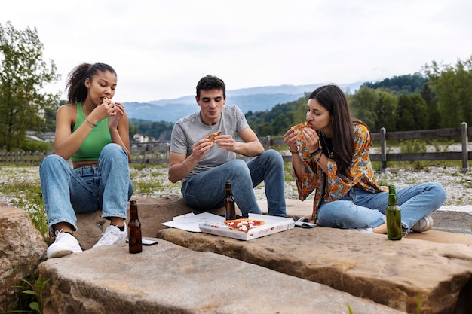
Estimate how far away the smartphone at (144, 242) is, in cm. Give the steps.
Edges: (126, 240), (158, 242)
Actual size across the view ~ 20.4 cm
Size in the image = sqrt((158 - 126)**2 + (242 - 240)**2) = 32 px
Focal length ~ 410 px
Distance from the camera = focal length * actual size / size in the image = 410 * 20.4 / 32 = 261.4 cm
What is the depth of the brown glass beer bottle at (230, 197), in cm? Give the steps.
Edges: (228, 180), (231, 220)
Actual size across the view ~ 29.8 cm
Size in the image = sqrt((231 - 228)**2 + (220 - 180)**2) = 40 px
Distance from the camera = focal length * actual size / size in the image = 410 * 29.8 / 40 = 305.4 cm
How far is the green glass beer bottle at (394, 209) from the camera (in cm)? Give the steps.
Edges: (391, 185), (395, 240)
Actual size across the view ~ 32.5 cm
Size in the image = sqrt((395 - 391)**2 + (240 - 185)**2) = 55 px
Distance from the camera = focal length * actual size / size in the image = 410 * 32.5 / 55 = 242.3 cm
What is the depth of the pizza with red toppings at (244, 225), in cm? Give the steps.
Edges: (225, 220), (260, 226)
Actual size across the view ~ 23.1 cm
Size in the image = sqrt((260 - 225)**2 + (226 - 220)**2) = 36 px
Distance from the camera = focal length * actual size / size in the image = 410 * 23.1 / 36 = 263.1 cm
